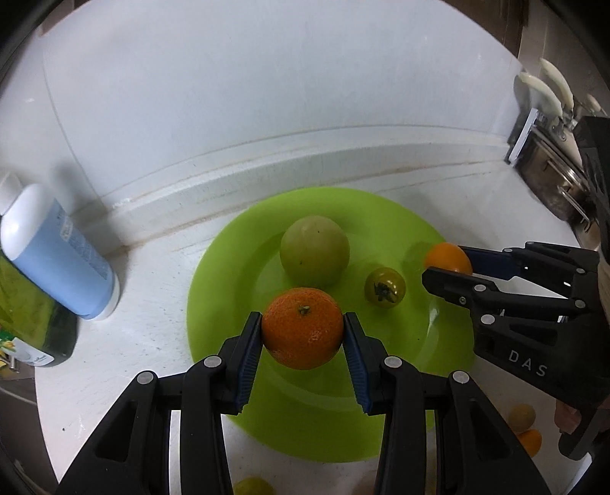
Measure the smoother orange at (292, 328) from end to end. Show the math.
Real span ≈ 3.8 cm
Edges: (261, 328), (342, 328)
Span in the image = 342 − 261 = 81 px
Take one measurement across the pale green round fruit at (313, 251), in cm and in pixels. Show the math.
Real span ≈ 4.9 cm
Edges: (279, 248), (349, 255)
Span in the image = √((349 − 279)² + (255 − 248)²) = 70 px
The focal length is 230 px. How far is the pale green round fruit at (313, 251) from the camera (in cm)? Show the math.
Distance = focal length × real span / span in the image = 230 × 4.9 / 70 = 16.1 cm
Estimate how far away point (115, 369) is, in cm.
13.3
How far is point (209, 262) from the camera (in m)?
0.170
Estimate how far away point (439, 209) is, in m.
0.241
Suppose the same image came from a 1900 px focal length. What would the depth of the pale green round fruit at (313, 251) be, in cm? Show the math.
Distance = focal length × real span / span in the image = 1900 × 4.9 / 70 = 133.0 cm
